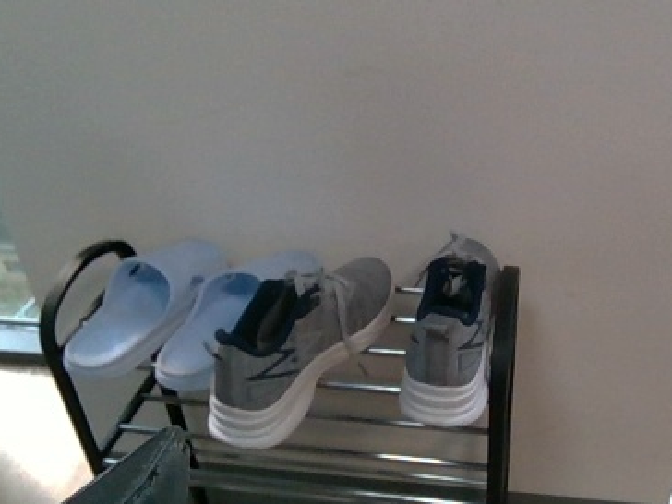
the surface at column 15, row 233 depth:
87.7 cm
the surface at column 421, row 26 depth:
61.5 cm
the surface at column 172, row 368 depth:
64.6 cm
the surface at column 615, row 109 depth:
60.5 cm
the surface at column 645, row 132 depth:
60.8 cm
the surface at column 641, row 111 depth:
60.0 cm
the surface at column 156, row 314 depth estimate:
69.0 cm
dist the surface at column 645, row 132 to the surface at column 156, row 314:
46.3 cm
